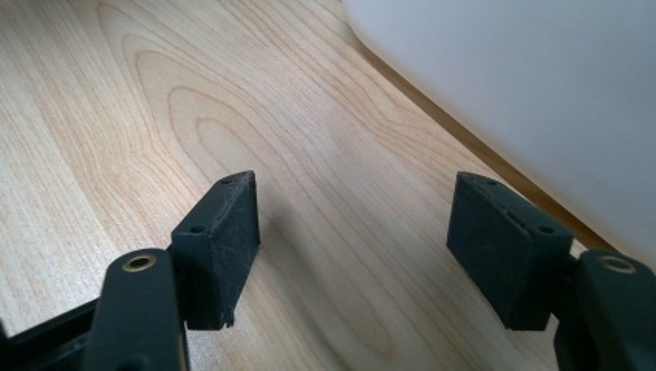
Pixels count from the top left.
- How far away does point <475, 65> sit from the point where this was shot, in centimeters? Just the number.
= 9.7
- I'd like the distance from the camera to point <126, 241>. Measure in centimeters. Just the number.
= 10.5
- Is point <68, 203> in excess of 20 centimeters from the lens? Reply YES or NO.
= NO
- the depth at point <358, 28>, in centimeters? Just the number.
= 13.1
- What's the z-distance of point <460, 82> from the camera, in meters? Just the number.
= 0.105
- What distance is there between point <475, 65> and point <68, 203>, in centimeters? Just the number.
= 13.6
